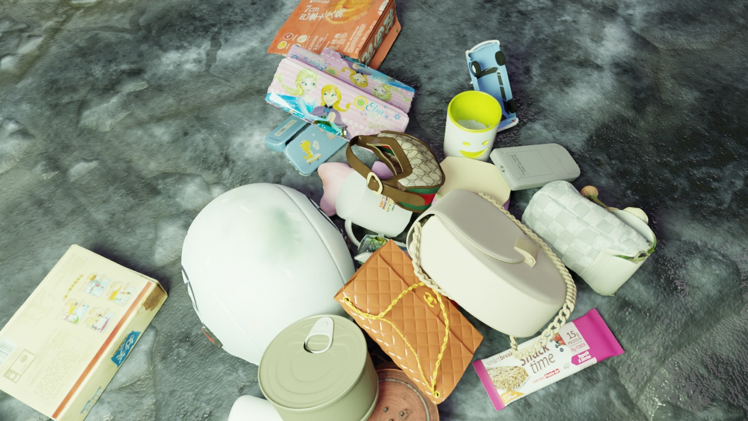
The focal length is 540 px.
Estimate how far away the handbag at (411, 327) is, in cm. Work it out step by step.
Opposite edges: (360, 265), (462, 375)
Actual size ≈ 18.1 cm
Size in the image = √((462 - 360)² + (375 - 265)²) = 150 px
Depth = focal length × actual size / size in the image = 540 × 18.1 / 150 = 65.2 cm
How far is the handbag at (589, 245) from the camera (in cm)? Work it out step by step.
Opposite edges: (544, 185), (636, 270)
Actual size ≈ 18.1 cm
Size in the image = √((636 - 544)² + (270 - 185)²) = 125 px
Depth = focal length × actual size / size in the image = 540 × 18.1 / 125 = 78.2 cm
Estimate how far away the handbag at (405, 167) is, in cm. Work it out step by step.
Opposite edges: (350, 139), (438, 190)
Actual size ≈ 14.6 cm
Size in the image = √((438 - 350)² + (190 - 139)²) = 102 px
Depth = focal length × actual size / size in the image = 540 × 14.6 / 102 = 77.3 cm
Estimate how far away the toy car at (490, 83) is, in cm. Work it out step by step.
Opposite edges: (481, 42), (502, 131)
Actual size ≈ 15.3 cm
Size in the image = √((502 - 481)² + (131 - 42)²) = 91 px
Depth = focal length × actual size / size in the image = 540 × 15.3 / 91 = 90.8 cm
